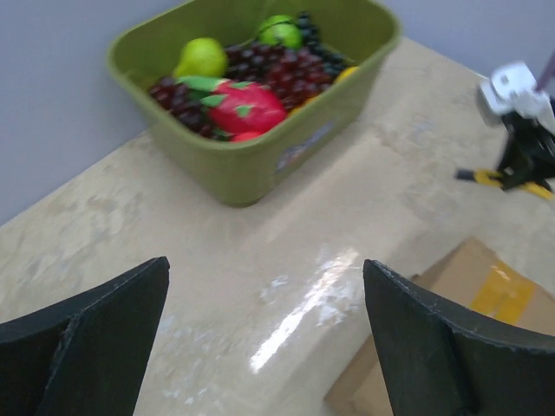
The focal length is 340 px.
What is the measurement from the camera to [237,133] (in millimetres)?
492

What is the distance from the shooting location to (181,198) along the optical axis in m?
0.522

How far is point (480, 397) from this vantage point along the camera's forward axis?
6.3 cm

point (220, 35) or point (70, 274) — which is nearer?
point (70, 274)

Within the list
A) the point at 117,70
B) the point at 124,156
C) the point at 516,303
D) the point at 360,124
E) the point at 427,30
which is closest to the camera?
the point at 516,303

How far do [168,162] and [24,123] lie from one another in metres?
0.194

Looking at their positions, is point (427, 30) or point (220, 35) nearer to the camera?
point (220, 35)

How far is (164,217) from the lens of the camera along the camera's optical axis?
0.503 m

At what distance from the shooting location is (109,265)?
46.3 centimetres

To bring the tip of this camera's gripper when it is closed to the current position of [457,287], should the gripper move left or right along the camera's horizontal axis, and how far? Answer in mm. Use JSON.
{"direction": "right", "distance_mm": 175}

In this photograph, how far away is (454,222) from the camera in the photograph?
20.52 inches

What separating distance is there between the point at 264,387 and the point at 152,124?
372mm

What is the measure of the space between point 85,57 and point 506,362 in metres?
0.541

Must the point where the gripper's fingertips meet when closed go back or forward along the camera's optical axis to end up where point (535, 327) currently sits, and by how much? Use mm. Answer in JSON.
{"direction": "forward", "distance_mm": 157}

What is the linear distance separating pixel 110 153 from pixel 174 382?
376 millimetres

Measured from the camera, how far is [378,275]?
12.6cm

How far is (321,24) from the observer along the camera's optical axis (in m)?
0.605

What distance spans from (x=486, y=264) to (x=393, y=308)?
0.280 m

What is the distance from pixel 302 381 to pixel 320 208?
0.800 feet

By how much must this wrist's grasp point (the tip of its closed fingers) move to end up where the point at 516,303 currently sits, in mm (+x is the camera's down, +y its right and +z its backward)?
(63, 228, -166)

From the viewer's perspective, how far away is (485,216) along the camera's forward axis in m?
0.529

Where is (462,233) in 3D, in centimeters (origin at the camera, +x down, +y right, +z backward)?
(3.5, 27.4, -51.2)

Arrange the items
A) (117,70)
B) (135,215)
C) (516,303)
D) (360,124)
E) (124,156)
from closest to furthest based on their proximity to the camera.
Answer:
(516,303) < (117,70) < (135,215) < (124,156) < (360,124)

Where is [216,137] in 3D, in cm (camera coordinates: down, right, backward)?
(-11.0, -10.0, -50.9)

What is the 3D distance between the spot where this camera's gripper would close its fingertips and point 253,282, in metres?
0.322

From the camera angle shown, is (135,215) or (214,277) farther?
(135,215)

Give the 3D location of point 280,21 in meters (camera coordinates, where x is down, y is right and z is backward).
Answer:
(-0.331, -0.004, -0.585)
